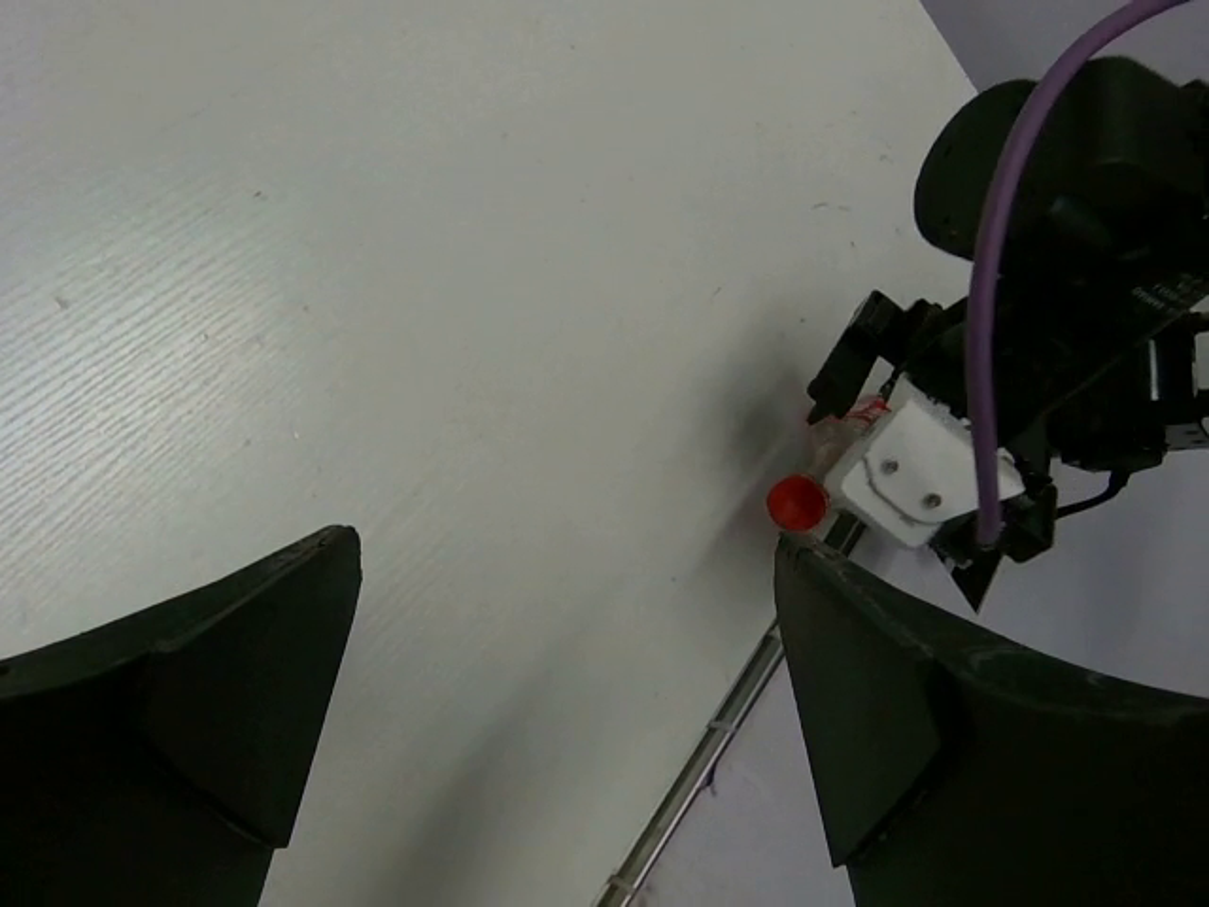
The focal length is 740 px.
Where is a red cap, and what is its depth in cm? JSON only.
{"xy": [800, 501], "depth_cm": 39.5}
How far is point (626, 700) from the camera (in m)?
0.38
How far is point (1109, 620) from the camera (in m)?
0.60
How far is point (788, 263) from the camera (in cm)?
47.4
